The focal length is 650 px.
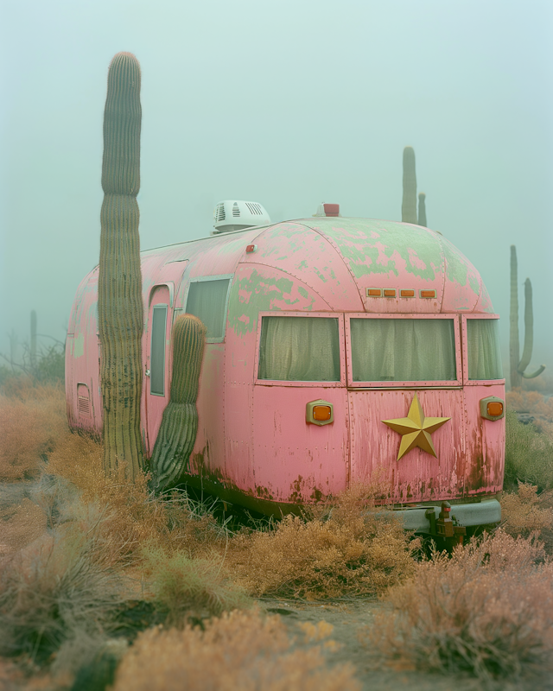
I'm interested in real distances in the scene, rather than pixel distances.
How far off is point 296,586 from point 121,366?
115 inches

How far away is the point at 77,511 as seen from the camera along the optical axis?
5426 mm

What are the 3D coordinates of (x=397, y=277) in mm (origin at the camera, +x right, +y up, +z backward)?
(1057, 595, -5715)

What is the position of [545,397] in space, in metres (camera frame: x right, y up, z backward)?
(9.75, -1.89, -23.62)

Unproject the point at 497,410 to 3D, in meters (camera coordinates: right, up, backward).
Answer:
(1.99, -0.59, -5.88)

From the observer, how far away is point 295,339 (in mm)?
5523

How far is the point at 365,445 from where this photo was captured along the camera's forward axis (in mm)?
5414

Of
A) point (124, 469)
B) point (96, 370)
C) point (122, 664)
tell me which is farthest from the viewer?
point (96, 370)

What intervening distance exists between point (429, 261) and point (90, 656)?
14.0 feet

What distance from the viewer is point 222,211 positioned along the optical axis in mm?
8625

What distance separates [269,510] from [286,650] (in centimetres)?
230

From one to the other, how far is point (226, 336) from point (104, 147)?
257 cm

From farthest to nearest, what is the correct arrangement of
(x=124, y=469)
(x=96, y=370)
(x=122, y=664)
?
(x=96, y=370), (x=124, y=469), (x=122, y=664)

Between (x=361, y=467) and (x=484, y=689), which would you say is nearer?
(x=484, y=689)

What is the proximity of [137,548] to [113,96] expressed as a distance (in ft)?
15.1

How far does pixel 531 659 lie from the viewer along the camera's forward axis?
327 cm

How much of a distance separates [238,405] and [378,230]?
81.8 inches

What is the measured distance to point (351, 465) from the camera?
5375 millimetres

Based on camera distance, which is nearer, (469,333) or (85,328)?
(469,333)

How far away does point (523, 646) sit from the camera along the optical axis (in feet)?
10.8

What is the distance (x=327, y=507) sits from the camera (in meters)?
5.32

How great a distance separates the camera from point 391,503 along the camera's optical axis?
5.45m
